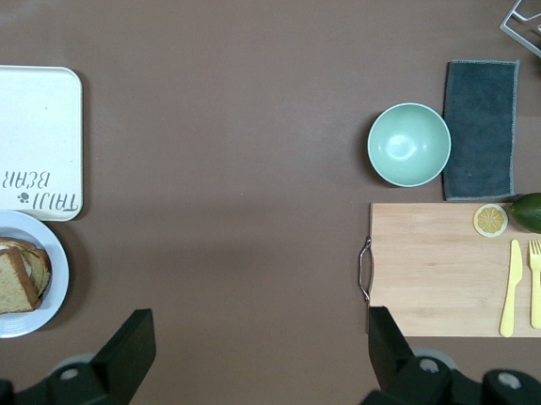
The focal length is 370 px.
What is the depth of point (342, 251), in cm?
63.7
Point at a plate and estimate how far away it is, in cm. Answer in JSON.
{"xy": [8, 224], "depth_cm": 61.0}
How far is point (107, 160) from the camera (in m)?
0.629
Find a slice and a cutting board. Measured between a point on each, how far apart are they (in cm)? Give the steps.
Slice: at (8, 291), depth ≈ 58.3 cm
Cutting board: at (439, 273), depth ≈ 63.0 cm
Difference across the image ≈ 71.5 cm
Depth difference = 63.0 - 58.3 = 4.7 cm
Straight-line distance = √(difference across the image² + depth difference²) = √(71.5² + 4.7²) = 71.7 cm
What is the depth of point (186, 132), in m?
0.625
